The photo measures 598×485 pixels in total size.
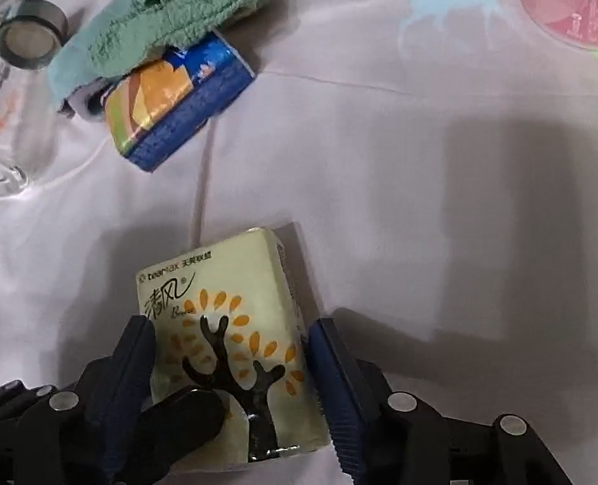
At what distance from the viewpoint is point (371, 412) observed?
7.7 centimetres

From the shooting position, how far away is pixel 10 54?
0.24 meters

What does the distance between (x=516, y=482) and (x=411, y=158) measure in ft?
0.36

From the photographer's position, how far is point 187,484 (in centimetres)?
12.8

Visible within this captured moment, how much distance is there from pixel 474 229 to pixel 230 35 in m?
0.16

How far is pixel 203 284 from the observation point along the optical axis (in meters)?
0.12

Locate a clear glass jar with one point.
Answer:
(11, 109)

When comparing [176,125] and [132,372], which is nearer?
[132,372]

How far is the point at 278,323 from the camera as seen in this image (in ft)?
0.36

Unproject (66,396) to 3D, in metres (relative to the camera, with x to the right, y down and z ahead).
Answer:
(-0.048, 0.034, 0.068)

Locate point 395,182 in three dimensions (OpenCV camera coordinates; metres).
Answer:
(0.035, -0.021, 0.137)

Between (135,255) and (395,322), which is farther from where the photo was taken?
(135,255)

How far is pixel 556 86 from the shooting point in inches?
4.87

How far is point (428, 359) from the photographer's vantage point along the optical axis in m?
0.12

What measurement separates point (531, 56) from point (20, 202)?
1.004ft

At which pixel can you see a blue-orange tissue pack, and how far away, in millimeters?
[180, 102], 158 millimeters

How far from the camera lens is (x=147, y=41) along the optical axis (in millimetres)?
146

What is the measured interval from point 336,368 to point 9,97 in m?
0.37

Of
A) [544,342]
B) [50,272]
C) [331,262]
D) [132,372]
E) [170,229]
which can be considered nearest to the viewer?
[132,372]
